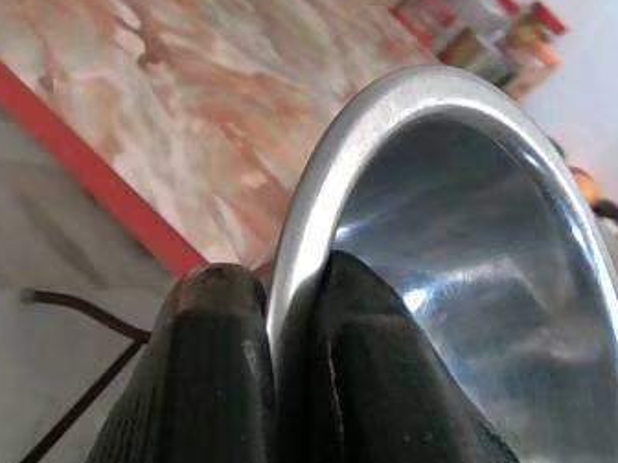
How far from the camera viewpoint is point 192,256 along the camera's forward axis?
13.31 inches

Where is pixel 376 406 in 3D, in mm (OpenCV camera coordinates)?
(6, 15, 66)

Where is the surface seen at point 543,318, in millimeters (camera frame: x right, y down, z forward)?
(51, 19, 172)

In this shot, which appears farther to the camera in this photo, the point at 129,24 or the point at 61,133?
the point at 129,24

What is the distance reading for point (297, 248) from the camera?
0.090 metres

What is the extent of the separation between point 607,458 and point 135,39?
0.359 metres

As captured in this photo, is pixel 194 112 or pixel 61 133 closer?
pixel 61 133

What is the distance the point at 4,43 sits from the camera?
0.340m

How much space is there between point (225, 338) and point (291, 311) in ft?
0.056

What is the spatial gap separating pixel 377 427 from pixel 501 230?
0.106 metres

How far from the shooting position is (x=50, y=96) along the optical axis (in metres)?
0.338

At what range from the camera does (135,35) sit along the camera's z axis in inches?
17.51

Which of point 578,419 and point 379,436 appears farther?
point 578,419

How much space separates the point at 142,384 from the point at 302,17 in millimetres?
731

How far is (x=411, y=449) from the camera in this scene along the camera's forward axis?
63 millimetres

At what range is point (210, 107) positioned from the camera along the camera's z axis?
451mm

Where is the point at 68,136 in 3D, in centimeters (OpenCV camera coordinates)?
(-11.0, -4.3, 33.3)

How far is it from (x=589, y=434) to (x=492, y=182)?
6.2cm

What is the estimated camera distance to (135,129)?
14.56 inches

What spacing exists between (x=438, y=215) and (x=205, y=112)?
30.6 cm

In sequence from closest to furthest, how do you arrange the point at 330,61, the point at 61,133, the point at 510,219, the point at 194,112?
the point at 510,219 → the point at 61,133 → the point at 194,112 → the point at 330,61

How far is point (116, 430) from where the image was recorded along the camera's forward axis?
2.55 inches

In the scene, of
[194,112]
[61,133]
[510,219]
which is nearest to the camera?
[510,219]
